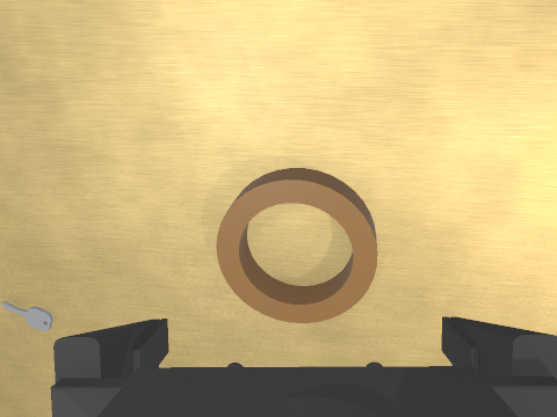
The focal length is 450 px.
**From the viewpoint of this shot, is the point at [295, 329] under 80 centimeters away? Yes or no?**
Yes.

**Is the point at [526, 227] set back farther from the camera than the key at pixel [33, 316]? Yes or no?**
No.

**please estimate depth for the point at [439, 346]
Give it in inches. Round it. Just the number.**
13

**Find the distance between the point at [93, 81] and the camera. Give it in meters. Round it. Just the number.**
0.30

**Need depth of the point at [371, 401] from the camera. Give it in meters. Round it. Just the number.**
0.09

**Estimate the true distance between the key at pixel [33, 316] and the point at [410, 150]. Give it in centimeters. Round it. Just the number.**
33

